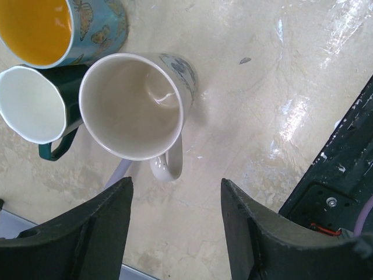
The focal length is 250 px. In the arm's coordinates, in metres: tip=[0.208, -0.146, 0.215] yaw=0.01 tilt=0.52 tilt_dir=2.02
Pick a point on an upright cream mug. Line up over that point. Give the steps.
Upright cream mug: pixel (130, 105)
Going straight down, the gripper lands at: (218, 105)
Error right in the picture ~ -0.088 m
Error up in the picture ~ 0.012 m
Picture right, in the arm's axes = (cos(yaw), sin(yaw)) = (cos(0.01), sin(0.01)) = (1.000, 0.010)
Picture up, in the arm's axes = (-sin(yaw), cos(yaw)) = (-0.010, 1.000)
Move = error right * picture right + error up * picture up = -0.088 * (1.000, 0.010) + 0.012 * (-0.010, 1.000) = (-0.088, 0.011) m
New position = tip + move = (0.208, -0.146) + (-0.088, 0.011) = (0.120, -0.135) m
Length of the move = sqrt((-0.088)**2 + 0.011**2) = 0.089 m
Lined up before the move (within 0.02 m)? 0.089 >= 0.02, so no
